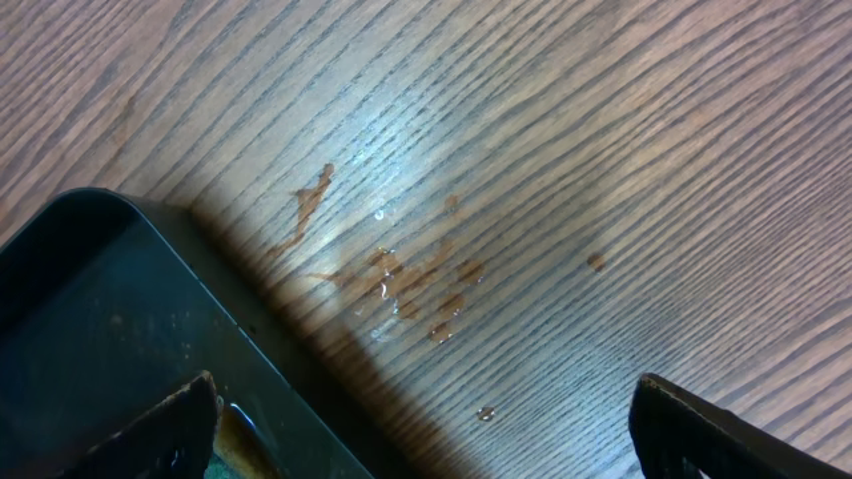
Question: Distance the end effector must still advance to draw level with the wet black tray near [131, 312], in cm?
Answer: Estimated 9.2 cm.

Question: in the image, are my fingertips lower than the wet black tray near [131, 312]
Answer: Yes.

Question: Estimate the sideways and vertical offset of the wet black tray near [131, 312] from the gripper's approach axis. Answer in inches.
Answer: The gripper should go 5.3 in to the left and 1.6 in down.

